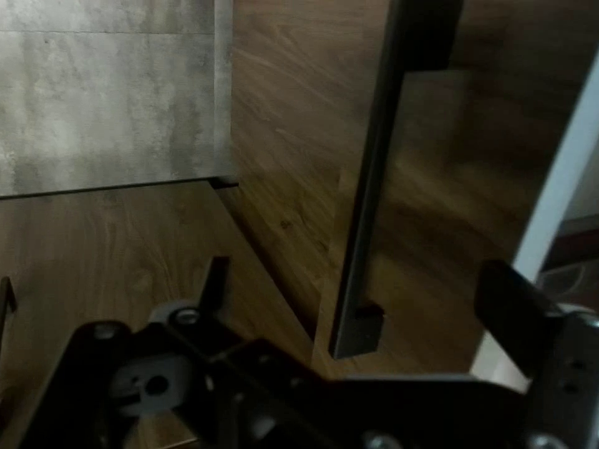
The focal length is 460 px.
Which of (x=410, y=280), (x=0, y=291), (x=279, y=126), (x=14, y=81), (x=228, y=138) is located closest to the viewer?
(x=410, y=280)

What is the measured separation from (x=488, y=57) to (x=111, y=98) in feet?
2.641

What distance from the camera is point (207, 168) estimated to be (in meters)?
1.013

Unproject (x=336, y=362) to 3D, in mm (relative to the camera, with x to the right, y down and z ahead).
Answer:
(29, 112, 374)

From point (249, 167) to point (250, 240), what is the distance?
133mm

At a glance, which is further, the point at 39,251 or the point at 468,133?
the point at 39,251

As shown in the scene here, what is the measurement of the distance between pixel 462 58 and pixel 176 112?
792mm

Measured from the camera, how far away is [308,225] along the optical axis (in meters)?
0.621

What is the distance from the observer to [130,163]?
3.065ft

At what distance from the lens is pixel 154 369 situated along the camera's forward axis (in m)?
0.110

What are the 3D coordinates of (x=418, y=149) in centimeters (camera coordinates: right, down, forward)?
(6.4, -4.0, 25.4)

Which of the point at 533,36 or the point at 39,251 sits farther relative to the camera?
the point at 39,251

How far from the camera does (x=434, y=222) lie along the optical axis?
0.251 metres

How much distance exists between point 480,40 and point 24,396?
0.486 metres

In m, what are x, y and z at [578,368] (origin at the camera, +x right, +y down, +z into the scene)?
(0.054, 0.028, 0.094)

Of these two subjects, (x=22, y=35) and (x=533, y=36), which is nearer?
(x=533, y=36)

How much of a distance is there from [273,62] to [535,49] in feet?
1.704

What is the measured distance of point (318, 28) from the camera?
52.6 cm

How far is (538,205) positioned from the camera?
0.196m

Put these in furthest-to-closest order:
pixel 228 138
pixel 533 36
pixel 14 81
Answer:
pixel 228 138, pixel 14 81, pixel 533 36

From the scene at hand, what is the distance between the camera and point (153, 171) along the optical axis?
962mm

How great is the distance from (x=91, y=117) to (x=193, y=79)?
21.2 cm

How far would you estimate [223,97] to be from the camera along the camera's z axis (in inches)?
37.48
